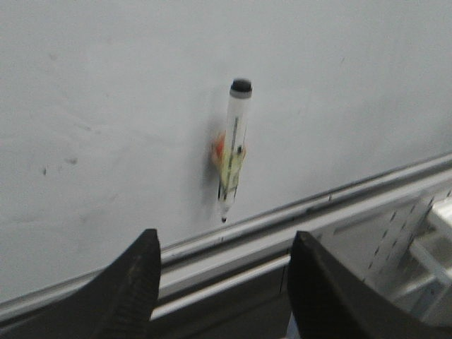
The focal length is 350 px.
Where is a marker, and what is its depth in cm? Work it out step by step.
Position in the image: (231, 150)
Endpoints: (216, 148), (244, 151)
Apparent size = √((244 − 216)² + (151 − 148)²) = 28 px
Physical size ≈ 2.2 cm
Distance = focal length × physical size / apparent size = 350 × 2.2 / 28 = 27.5 cm
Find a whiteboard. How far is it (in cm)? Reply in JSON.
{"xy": [115, 86], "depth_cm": 21.5}
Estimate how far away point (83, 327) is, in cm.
6.2
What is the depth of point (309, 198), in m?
0.38
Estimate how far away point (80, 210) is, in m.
0.26
